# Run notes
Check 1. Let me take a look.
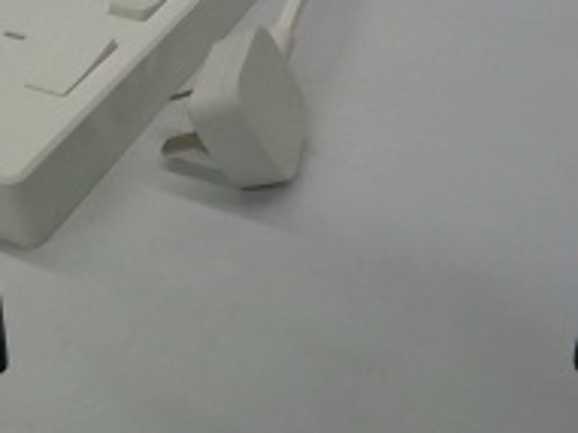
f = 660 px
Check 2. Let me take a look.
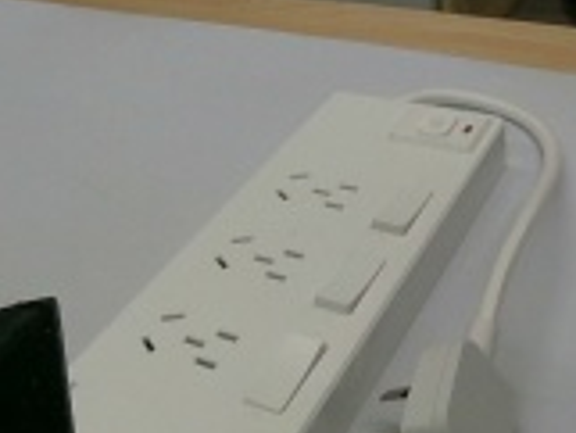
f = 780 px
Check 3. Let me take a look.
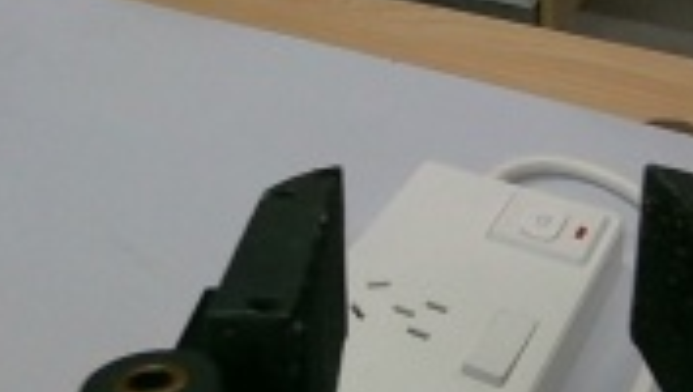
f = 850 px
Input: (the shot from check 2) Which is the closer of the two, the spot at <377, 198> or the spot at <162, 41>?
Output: The spot at <377, 198>
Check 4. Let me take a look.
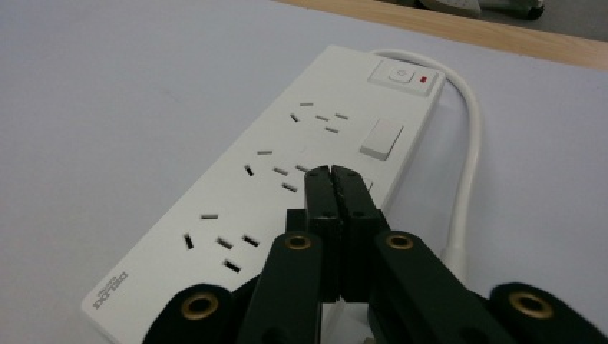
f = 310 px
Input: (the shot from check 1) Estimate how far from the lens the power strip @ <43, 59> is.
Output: 0.190 m
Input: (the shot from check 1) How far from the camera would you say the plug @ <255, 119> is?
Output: 0.173 m
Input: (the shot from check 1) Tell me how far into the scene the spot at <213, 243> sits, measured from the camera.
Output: 0.176 m
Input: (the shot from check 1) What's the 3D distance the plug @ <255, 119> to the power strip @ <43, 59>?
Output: 0.070 m
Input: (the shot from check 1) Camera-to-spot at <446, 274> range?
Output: 0.174 m
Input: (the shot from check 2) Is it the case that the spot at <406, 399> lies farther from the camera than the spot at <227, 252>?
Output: No
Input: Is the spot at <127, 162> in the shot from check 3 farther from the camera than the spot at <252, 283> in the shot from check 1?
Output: Yes
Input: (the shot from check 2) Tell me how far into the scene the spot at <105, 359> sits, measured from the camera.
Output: 0.256 m
